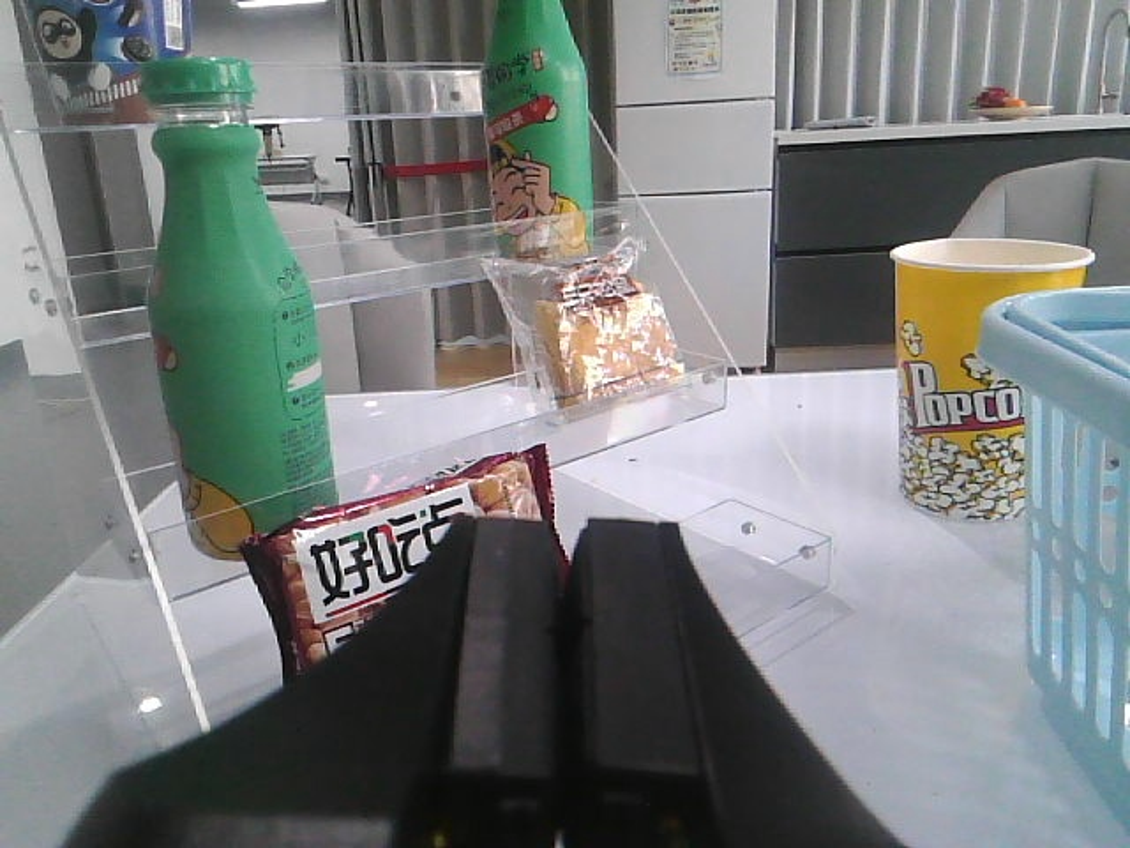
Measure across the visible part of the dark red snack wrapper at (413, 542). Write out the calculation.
Real size ≈ 13.8 cm
Edges: (267, 610), (550, 480)
Size in pixels = √((550 - 267)² + (610 - 480)²) = 311 px
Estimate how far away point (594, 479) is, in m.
0.695
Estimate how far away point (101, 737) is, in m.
0.422
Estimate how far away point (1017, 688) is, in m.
0.424
